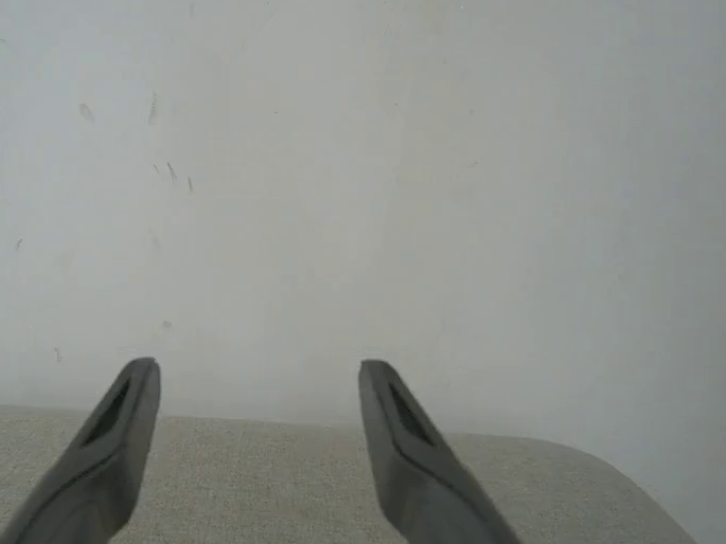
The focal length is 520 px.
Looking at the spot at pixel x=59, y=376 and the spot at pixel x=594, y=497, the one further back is the spot at pixel x=59, y=376.
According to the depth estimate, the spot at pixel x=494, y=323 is 22.4 inches from the camera.
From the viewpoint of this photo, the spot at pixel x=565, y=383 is 23.4 inches away.
